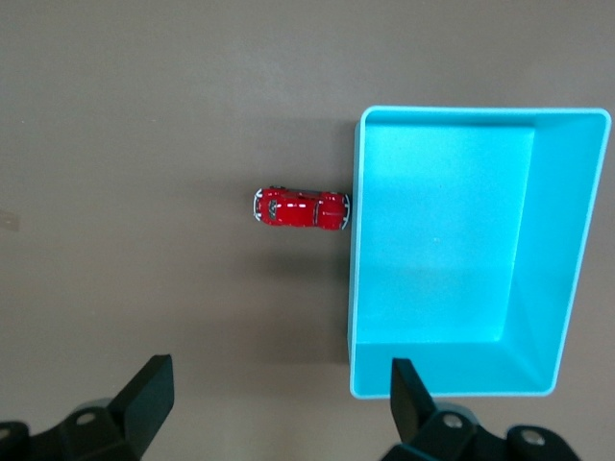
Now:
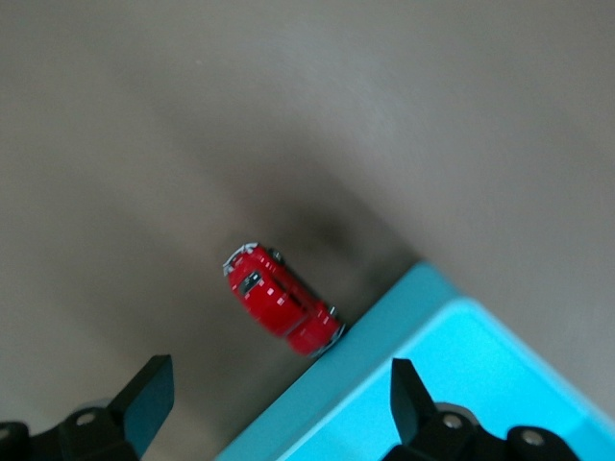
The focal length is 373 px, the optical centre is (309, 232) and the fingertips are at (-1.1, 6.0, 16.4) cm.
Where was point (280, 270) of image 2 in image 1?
[284, 191]
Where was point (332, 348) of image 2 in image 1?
[351, 211]
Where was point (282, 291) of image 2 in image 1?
[293, 199]
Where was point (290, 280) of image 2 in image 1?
[295, 192]
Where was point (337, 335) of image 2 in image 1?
[346, 201]
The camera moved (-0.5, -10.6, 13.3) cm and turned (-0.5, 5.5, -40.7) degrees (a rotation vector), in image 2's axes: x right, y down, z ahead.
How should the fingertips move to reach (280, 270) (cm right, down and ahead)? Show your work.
Same point in image 1: (284, 191)
Lens distortion: small
With the camera's turn undone = (284, 191) rotated by (0.5, -5.5, 40.7) degrees = (285, 169)
Shift in y = 169 - 270 = -101 px
Pixels from centre = 169 - 232 = -63 px
Depth = (focal length × move down - pixels from centre × move ahead) / shift = (373 × (-10.6) - (-63) × 13.3) / (-101) = (-3953.8 - (-837.9)) / (-101) = -3115.9 / (-101) = 30.9 cm
Right of the camera = (x - centre x) × depth / focal length = (280 - 309) × 30.9 / 373 = -2.4 cm
Down from the camera = (y - centre y) × depth / focal length = (270 - 232) × 30.9 / 373 = 3.1 cm
Offset = (right, down, depth) - fingertips = (-2.4, 3.1, 30.9) - (-1.1, 6.0, 16.4) = (-1.3, -2.9, 14.5) cm
Would the fingertips close on that exact spot? no
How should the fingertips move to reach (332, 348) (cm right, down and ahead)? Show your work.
Same point in image 1: (351, 211)
Lens distortion: small
With the camera's turn undone = (351, 211) rotated by (0.5, -5.5, 40.7) degrees = (323, 228)
Shift in y = 228 - 348 = -120 px
Pixels from centre = 228 - 232 = -4 px
Depth = (focal length × move down - pixels from centre × move ahead) / shift = (373 × (-10.6) - (-4) × 13.3) / (-120) = (-3953.8 - (-53.2)) / (-120) = -3900.6 / (-120) = 32.5 cm
Right of the camera = (x - centre x) × depth / focal length = (332 - 309) × 32.5 / 373 = 2.0 cm
Down from the camera = (y - centre y) × depth / focal length = (348 - 232) × 32.5 / 373 = 10.1 cm
Offset = (right, down, depth) - fingertips = (2.0, 10.1, 32.5) - (-1.1, 6.0, 16.4) = (3.1, 4.1, 16.1) cm
Would the fingertips close on that exact spot? no
